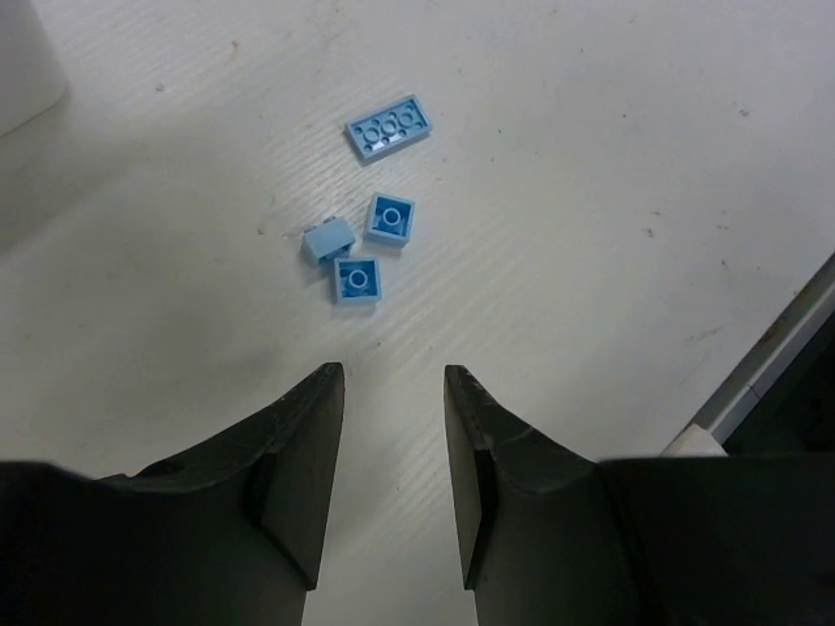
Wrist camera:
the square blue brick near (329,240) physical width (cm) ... 1
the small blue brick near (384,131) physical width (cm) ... 2
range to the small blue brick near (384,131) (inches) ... 8
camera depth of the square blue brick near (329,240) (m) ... 0.18
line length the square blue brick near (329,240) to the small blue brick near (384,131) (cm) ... 5
